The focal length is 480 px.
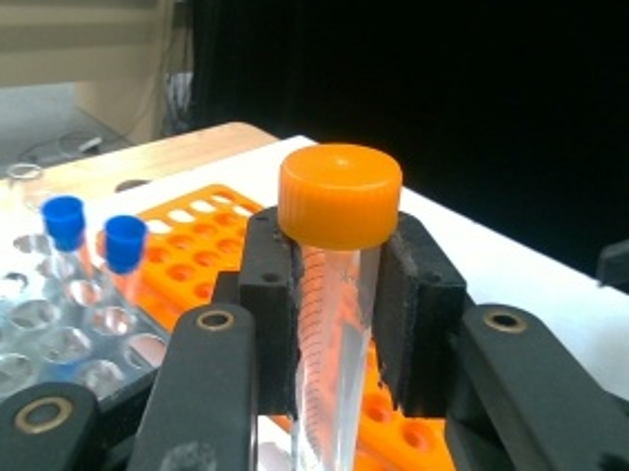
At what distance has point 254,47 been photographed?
139.5 cm

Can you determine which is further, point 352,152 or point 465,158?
point 465,158

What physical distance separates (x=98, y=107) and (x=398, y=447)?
6.667ft

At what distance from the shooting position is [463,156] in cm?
113.8

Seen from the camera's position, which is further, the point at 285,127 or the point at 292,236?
the point at 285,127

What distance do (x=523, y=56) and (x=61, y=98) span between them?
191.4cm

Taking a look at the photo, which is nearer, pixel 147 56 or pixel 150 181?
pixel 150 181

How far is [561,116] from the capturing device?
3.258ft

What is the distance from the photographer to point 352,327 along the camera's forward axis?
0.295 ft

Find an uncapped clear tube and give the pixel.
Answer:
(25, 181)

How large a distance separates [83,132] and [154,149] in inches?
62.40

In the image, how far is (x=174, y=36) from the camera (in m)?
1.685

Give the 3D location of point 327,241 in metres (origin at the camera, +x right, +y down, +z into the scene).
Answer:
(0.002, 0.001, 0.081)

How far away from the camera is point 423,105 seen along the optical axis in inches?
45.95

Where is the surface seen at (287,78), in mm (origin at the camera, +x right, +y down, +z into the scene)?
(-81, -456, 1407)

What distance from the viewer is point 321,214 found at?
79 millimetres

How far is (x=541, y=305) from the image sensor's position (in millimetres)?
447

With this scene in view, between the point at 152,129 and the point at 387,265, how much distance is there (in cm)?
190.2

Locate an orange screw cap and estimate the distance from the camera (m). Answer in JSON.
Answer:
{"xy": [341, 201], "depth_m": 0.078}
